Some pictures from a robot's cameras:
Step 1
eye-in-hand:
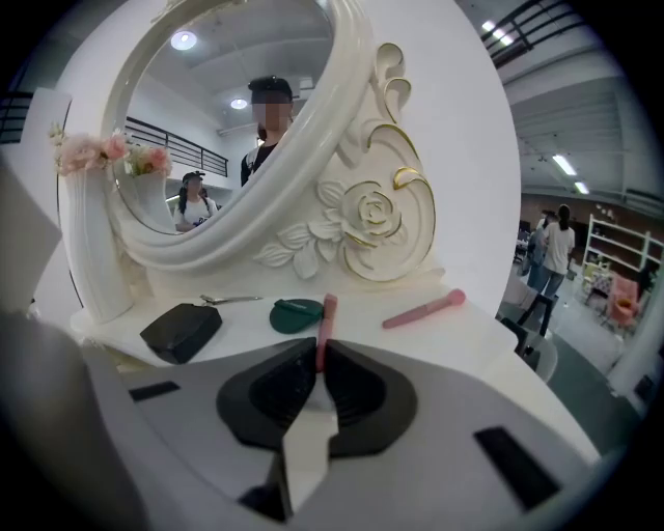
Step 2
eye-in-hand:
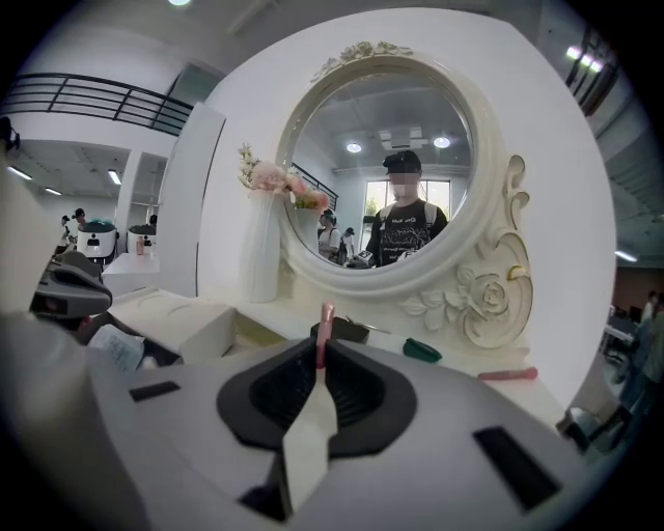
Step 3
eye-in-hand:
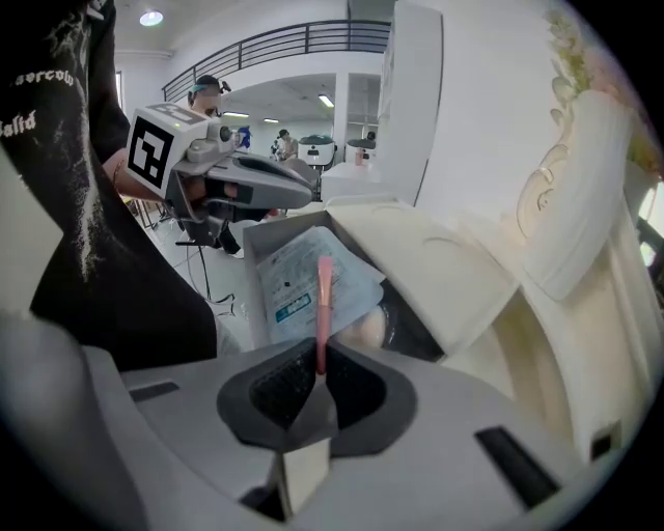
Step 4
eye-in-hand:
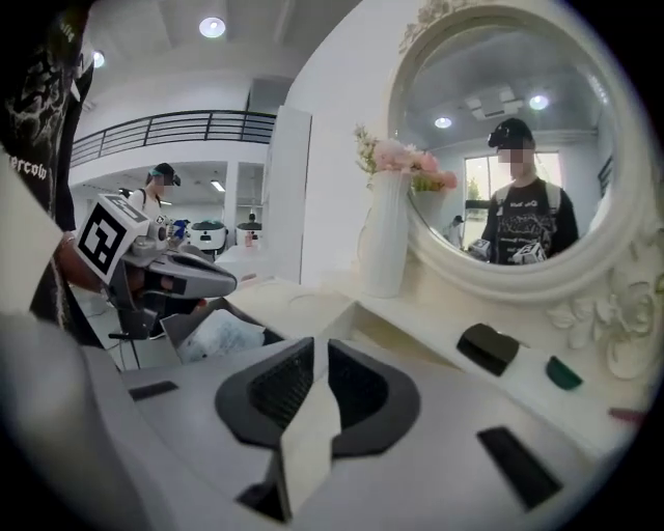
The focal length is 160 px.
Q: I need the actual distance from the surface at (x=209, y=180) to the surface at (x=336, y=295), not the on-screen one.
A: about 416.7 cm
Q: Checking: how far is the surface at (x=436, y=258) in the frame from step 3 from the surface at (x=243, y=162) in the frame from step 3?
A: about 23.3 cm
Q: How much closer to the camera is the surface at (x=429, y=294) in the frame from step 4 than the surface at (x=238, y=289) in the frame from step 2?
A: 4.9 cm
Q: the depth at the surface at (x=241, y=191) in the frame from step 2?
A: about 53.8 cm
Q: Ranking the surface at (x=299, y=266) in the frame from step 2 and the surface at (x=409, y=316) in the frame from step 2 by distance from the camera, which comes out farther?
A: the surface at (x=299, y=266) in the frame from step 2
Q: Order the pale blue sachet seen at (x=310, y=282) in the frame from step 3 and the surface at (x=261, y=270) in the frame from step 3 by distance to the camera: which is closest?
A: the pale blue sachet seen at (x=310, y=282) in the frame from step 3
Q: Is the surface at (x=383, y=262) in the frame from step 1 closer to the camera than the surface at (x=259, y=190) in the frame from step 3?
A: no
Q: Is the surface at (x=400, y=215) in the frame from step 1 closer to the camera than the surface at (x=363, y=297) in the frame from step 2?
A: yes
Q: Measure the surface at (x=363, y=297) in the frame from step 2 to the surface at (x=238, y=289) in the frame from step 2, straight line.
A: about 26.5 cm
